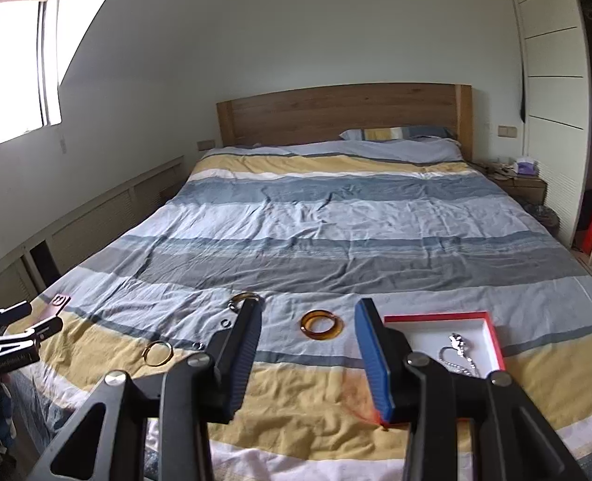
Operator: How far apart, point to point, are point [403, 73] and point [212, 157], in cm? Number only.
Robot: 140.1
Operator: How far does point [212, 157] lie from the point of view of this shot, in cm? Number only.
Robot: 174.6
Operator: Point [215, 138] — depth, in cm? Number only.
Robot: 216.5
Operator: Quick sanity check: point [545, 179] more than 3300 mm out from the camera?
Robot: no
